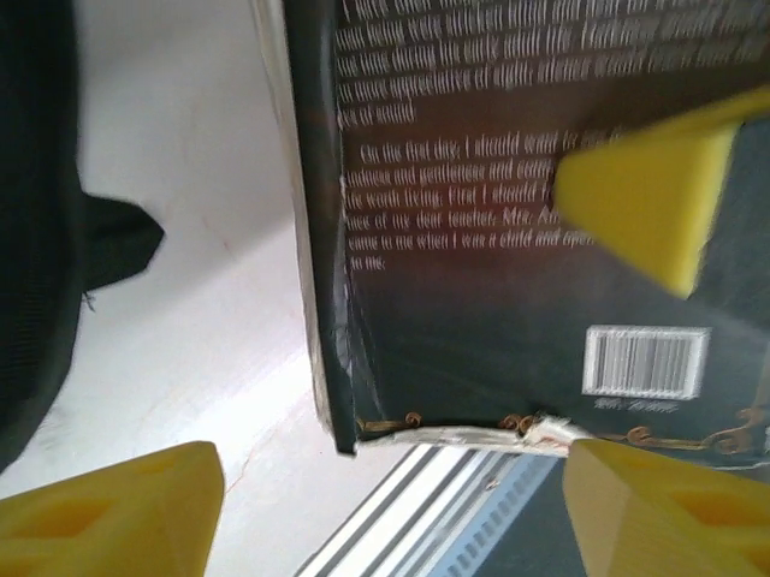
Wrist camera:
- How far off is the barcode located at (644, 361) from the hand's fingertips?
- ~8.5 cm
